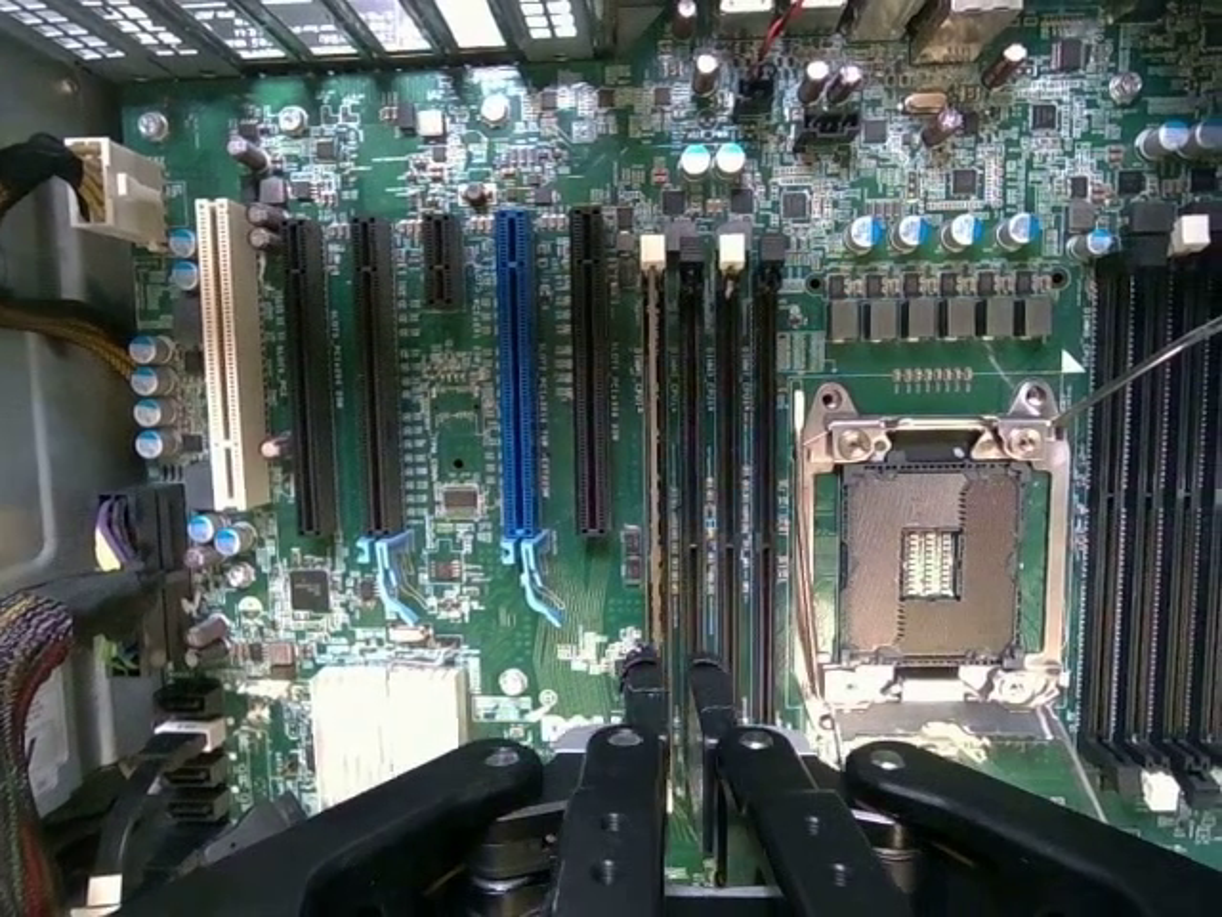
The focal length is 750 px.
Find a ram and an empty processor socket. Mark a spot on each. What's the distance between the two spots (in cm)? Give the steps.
Ram: at (659, 480), depth ≈ 21.5 cm
Empty processor socket: at (934, 554), depth ≈ 21.4 cm
Difference across the image ≈ 8.1 cm
Depth difference = 21.5 - 21.4 = 0.1 cm
Straight-line distance = √(difference across the image² + depth difference²) = √(8.1² + 0.1²) = 8.1 cm
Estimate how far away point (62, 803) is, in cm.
20.8
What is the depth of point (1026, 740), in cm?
20.8
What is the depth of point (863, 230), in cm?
20.1
